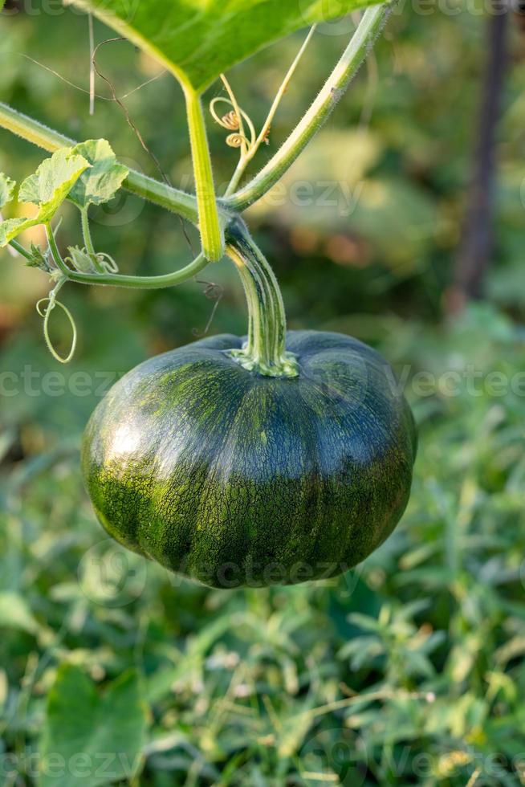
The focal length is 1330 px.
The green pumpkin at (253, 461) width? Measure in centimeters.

I'd say 17.9 centimeters.

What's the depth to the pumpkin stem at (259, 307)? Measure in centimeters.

Its depth is about 73.0 centimeters.

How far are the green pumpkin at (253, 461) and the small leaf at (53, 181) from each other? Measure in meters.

That's roughly 0.178 meters.

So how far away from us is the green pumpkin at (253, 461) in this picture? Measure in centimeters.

Estimated at 70.1 centimeters.

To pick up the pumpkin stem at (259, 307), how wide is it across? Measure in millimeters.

Around 20 millimeters, I'd say.

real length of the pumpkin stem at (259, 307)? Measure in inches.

I'd say 3.5 inches.

